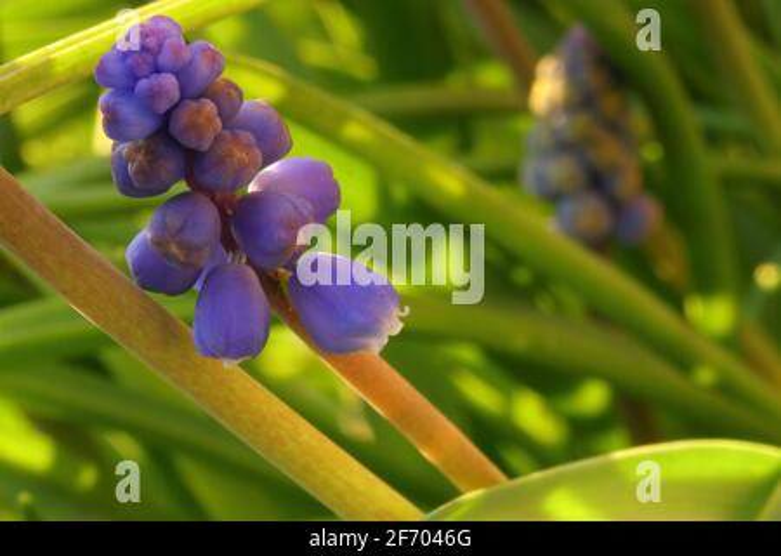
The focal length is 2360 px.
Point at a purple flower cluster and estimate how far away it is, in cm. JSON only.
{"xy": [214, 214], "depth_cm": 11.4}
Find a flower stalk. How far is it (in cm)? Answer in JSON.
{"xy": [400, 405], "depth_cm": 12.1}
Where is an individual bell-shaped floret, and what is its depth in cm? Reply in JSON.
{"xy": [344, 304], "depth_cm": 11.5}
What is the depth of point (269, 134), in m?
0.12
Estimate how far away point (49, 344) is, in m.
0.16
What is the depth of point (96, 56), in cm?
11.5
